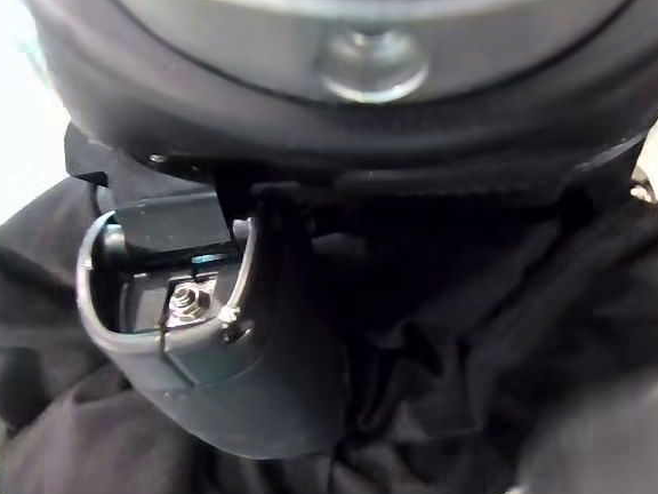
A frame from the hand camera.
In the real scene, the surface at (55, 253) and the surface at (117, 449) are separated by 0.07 meters, point to point.
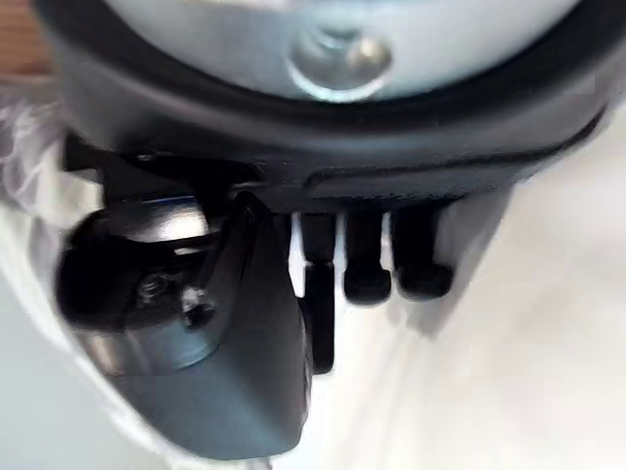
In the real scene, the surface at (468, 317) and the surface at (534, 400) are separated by 0.03 meters, point to point.
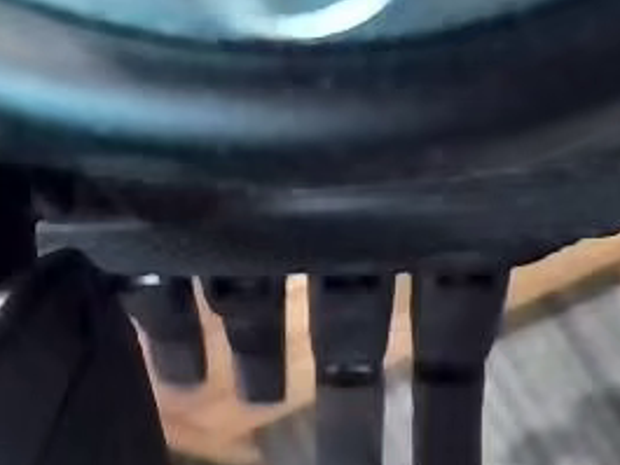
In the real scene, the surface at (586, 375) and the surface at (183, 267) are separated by 0.55 meters, point to point.
